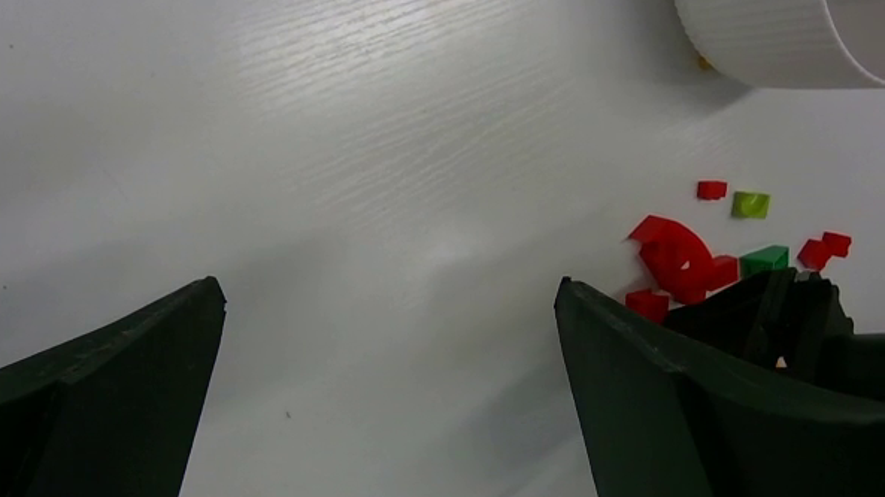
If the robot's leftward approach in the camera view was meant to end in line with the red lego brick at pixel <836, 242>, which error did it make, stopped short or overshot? overshot
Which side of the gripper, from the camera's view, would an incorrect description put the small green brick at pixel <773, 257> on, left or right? left
